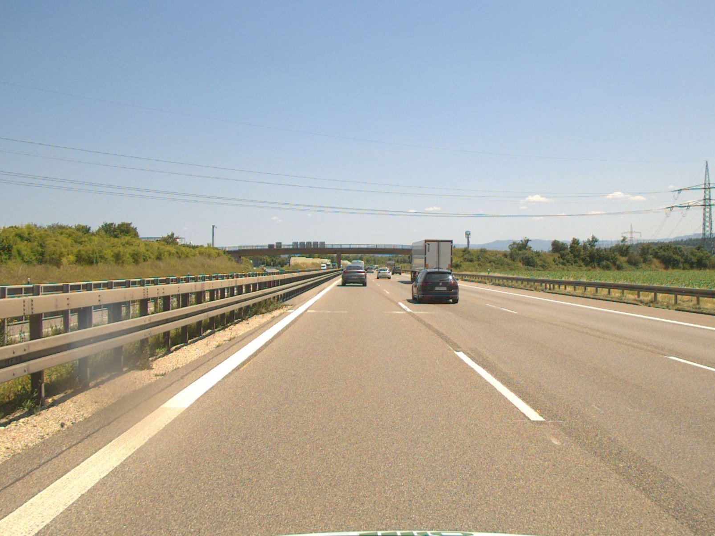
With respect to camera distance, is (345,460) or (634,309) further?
(634,309)

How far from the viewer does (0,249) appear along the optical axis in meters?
63.2

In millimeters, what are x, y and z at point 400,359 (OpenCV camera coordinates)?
(693, 1411, 11609)

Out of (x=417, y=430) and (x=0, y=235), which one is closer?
(x=417, y=430)

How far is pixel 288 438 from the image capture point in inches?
251

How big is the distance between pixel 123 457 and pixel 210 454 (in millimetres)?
678

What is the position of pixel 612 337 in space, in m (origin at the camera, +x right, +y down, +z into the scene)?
(5.64, 1.46, 15.83)

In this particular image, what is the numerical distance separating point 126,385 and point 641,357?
8.32m

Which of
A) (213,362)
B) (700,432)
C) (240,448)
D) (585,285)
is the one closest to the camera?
(240,448)

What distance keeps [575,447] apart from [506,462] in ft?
2.97

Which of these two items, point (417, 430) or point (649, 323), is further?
point (649, 323)

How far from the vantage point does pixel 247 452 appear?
5.96 metres

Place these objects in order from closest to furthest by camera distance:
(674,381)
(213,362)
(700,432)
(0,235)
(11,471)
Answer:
(11,471) → (700,432) → (674,381) → (213,362) → (0,235)

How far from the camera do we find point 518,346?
13.8 meters

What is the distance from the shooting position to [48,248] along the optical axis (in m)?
72.0

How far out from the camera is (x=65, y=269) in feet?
244

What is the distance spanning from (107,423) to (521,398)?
4.56m

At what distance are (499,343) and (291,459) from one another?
364 inches

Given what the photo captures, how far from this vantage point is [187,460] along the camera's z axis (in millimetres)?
5685

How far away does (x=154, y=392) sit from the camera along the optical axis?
8661 mm

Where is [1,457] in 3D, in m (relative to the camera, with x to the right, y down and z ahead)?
(-2.86, 1.45, 5.88)

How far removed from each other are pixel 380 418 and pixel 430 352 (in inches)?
225

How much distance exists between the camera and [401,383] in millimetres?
9505
